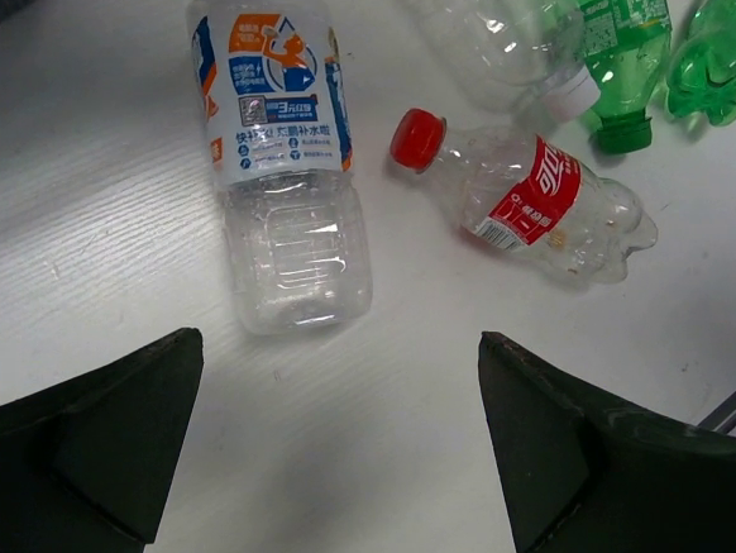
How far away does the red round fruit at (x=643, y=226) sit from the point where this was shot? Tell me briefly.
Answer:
The camera can't see the red round fruit from here.
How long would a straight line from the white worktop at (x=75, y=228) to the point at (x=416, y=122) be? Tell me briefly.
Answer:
I get 7.0 inches.
